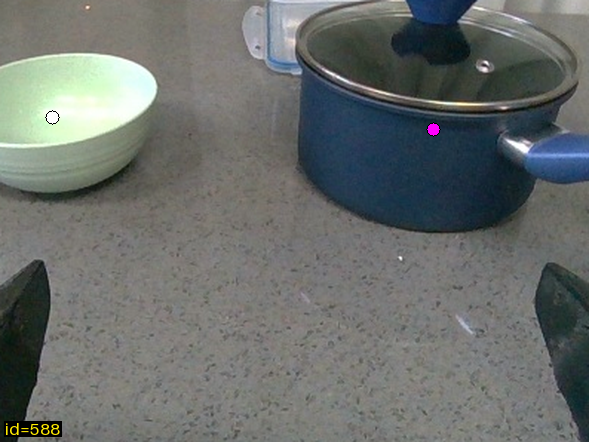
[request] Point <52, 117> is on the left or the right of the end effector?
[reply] Left.
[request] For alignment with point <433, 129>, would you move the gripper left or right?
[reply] Right.
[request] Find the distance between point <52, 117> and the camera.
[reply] Roughly 44.2 centimetres.
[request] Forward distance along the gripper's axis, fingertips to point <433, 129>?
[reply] Roughly 19.6 centimetres.
